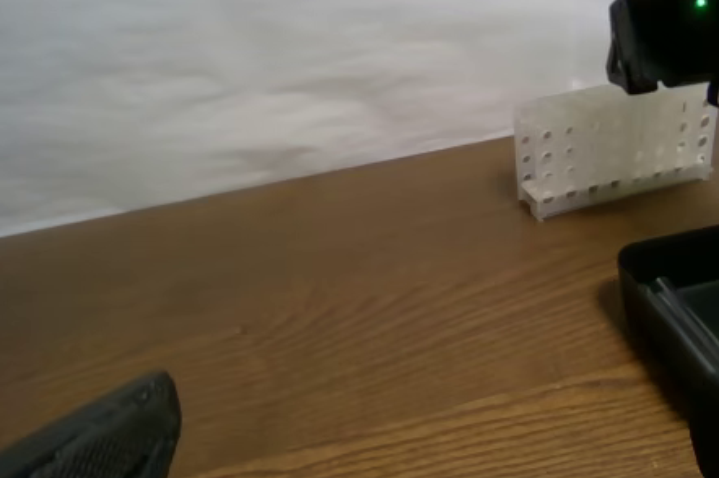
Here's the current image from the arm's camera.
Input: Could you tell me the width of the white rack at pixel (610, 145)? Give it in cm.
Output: 10 centimeters
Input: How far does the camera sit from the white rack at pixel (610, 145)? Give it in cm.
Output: 46 centimeters
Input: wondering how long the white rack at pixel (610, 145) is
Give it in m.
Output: 0.18 meters
